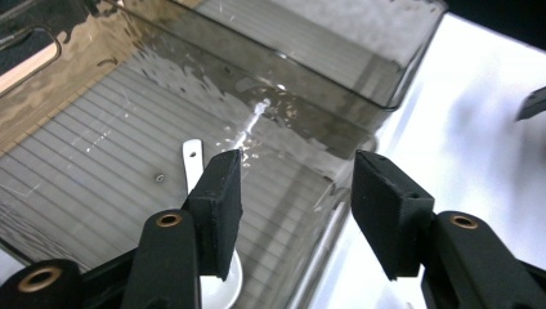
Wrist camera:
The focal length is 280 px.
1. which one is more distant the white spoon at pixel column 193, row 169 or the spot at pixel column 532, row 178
the spot at pixel column 532, row 178
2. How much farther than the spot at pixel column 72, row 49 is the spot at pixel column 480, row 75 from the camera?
3.5 in
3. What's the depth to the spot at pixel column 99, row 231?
7.9 in
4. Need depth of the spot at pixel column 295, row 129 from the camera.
8.4 in
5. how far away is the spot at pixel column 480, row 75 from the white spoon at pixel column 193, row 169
13.5 in
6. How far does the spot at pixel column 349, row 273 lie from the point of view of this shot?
8.2 in
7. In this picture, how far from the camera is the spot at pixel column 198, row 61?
8.2 in
